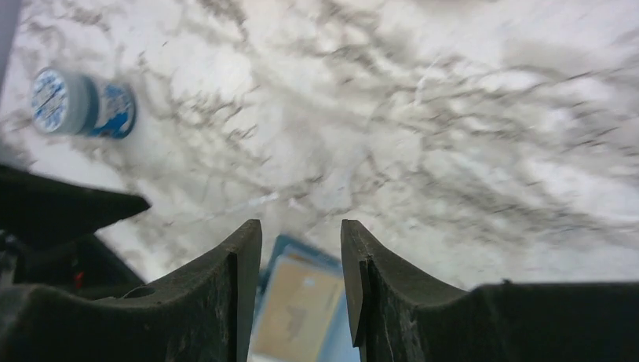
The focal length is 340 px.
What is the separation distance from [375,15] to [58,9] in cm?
41.3

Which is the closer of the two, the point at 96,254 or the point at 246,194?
the point at 246,194

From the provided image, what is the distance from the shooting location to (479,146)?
0.764ft

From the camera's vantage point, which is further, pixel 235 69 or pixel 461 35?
pixel 235 69

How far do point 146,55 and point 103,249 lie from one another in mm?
230

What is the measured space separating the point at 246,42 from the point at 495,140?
8.78 inches

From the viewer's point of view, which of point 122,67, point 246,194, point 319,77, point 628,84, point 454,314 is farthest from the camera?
point 122,67

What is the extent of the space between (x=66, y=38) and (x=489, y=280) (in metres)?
0.53

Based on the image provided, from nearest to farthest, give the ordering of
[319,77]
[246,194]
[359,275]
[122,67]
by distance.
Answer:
[359,275]
[319,77]
[246,194]
[122,67]

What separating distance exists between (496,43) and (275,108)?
0.17 m

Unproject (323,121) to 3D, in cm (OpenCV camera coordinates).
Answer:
(0.3, -4.9, 27.9)

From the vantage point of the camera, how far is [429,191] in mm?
248

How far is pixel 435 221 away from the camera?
247mm

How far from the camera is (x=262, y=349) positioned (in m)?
0.29

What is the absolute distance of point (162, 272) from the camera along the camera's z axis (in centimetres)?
36.3

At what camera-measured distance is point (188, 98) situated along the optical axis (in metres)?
0.34

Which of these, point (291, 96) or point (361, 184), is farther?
point (291, 96)

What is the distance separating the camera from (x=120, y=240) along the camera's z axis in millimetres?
389

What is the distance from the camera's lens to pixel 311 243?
0.29 meters

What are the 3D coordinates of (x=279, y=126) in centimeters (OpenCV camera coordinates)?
(-3.5, -4.7, 29.7)

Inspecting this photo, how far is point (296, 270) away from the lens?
27.3 centimetres

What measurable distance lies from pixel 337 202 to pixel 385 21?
14.3 cm

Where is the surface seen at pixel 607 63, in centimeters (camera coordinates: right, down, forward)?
(17.2, -7.0, 20.3)
